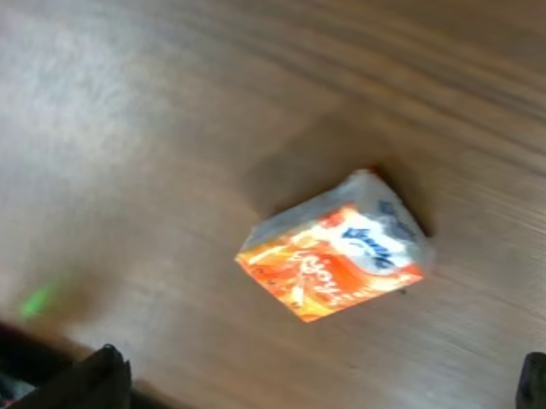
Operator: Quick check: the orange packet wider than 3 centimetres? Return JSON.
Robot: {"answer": true}
